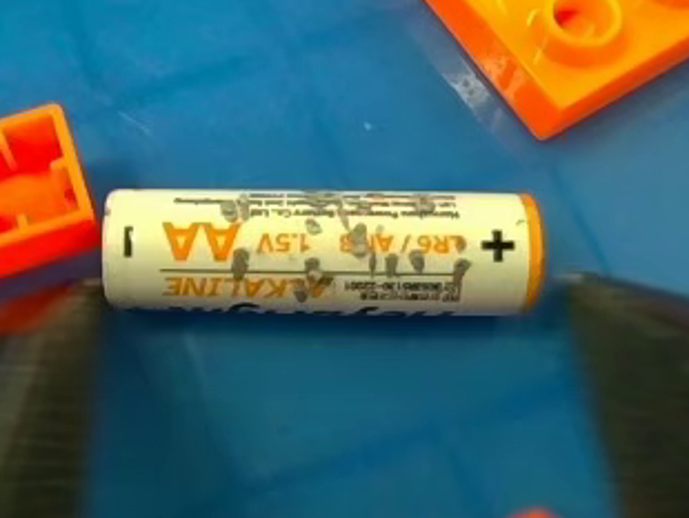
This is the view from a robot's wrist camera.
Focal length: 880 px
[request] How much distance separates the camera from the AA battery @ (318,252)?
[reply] 10.1 cm or so.
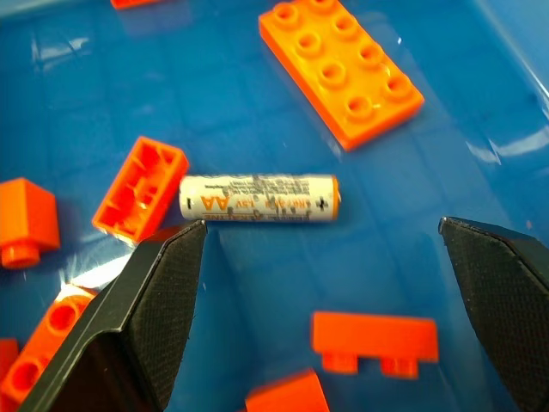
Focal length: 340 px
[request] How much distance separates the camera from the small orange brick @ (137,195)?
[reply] 10.8 cm or so.
